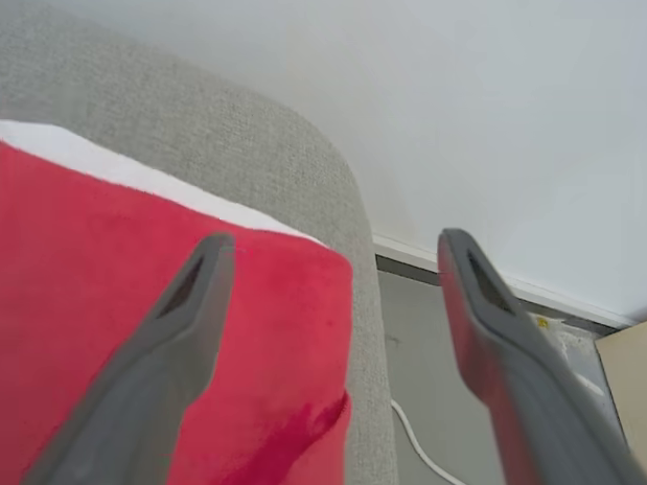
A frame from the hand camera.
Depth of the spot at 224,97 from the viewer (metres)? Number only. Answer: 0.310
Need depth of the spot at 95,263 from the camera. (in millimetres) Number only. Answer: 169
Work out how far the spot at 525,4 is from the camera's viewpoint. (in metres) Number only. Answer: 0.389
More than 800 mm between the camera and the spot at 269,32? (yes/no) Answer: no
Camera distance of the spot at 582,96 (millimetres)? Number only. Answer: 469
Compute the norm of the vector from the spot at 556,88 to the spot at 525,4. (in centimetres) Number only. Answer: 10.3
